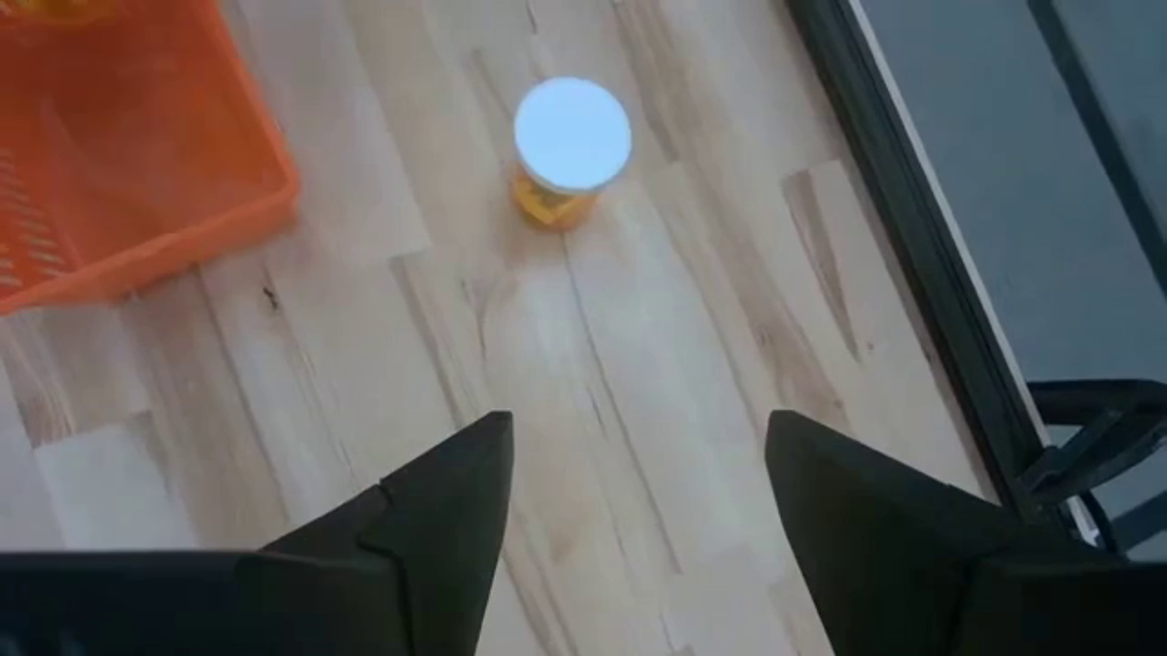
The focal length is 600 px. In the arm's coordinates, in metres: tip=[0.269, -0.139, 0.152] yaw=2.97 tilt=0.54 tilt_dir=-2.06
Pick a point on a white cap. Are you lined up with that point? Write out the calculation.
White cap: pixel (573, 130)
Going straight down, the gripper lands at: (540, 426)
Offset right in the picture ≈ 0.003 m
Offset up in the picture ≈ 0.110 m
Picture right, in the arm's axes = (cos(yaw), sin(yaw)) = (cos(2.97), sin(2.97)) = (-0.985, 0.171)
Picture up, in the arm's axes = (-sin(yaw), cos(yaw)) = (-0.171, -0.985)
Move = offset right × picture right + offset up × picture up = 0.003 × (-0.985, 0.171) + 0.110 × (-0.171, -0.985) = (-0.022, -0.108) m
New position = tip + move = (0.269, -0.139) + (-0.022, -0.108) = (0.247, -0.247) m
Distance to move = √((-0.022)² + (-0.108)²) = 0.110 m
Lined up (within 0.02 m)? 0.110 ≥ 0.02, so no
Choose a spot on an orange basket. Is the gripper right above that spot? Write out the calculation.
Orange basket: pixel (148, 172)
Going straight down, the gripper lands at: (540, 426)
Offset right in the picture ≈ -0.172 m
Offset up in the picture ≈ 0.107 m
Picture right, in the arm's axes = (cos(yaw), sin(yaw)) = (cos(2.97), sin(2.97)) = (-0.985, 0.171)
Picture up, in the arm's axes = (-sin(yaw), cos(yaw)) = (-0.171, -0.985)
Move = offset right × picture right + offset up × picture up = -0.172 × (-0.985, 0.171) + 0.107 × (-0.171, -0.985) = (0.151, -0.135) m
New position = tip + move = (0.269, -0.139) + (0.151, -0.135) = (0.420, -0.274) m
Distance to move = √(0.151² + (-0.135)²) = 0.203 m
Lined up (within 0.02 m)? 0.203 ≥ 0.02, so no
